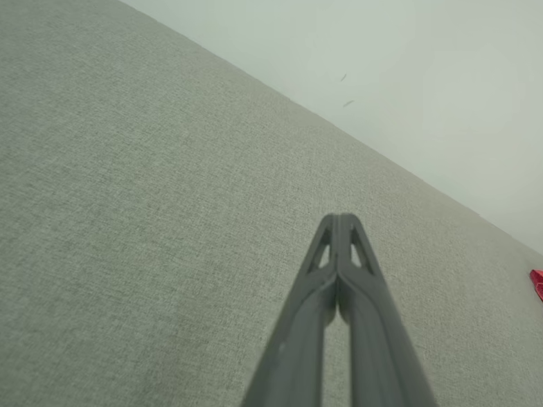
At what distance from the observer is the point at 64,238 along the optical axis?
19.6cm

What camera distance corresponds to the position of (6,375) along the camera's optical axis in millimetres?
149

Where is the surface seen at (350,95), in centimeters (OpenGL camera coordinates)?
(13.7, 18.9, -57.7)

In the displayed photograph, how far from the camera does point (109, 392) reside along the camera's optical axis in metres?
0.158

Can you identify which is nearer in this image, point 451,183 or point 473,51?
point 473,51

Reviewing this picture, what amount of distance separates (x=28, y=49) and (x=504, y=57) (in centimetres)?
61.6

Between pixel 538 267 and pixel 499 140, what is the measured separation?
0.246m

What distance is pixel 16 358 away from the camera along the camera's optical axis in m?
0.154

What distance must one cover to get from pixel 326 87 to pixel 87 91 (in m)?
0.393

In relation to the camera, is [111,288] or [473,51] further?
[473,51]

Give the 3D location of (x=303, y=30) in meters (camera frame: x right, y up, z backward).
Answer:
(0.051, 0.274, -0.538)

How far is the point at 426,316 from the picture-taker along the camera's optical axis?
266 mm

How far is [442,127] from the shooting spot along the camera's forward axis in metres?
0.578

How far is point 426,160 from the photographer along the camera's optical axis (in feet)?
2.028

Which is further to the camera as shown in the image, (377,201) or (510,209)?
(510,209)

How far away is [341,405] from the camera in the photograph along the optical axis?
192mm

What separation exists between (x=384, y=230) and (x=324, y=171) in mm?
87

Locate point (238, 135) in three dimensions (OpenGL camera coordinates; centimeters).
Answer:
(-2.9, 6.3, -32.6)

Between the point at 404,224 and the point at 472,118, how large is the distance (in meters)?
0.355

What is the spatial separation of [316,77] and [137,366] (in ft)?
1.695

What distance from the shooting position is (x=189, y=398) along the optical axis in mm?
168

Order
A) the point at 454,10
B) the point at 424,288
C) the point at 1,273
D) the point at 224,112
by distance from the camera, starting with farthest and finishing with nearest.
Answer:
the point at 454,10 → the point at 224,112 → the point at 424,288 → the point at 1,273

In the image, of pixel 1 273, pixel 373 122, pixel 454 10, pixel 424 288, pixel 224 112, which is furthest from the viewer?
pixel 373 122
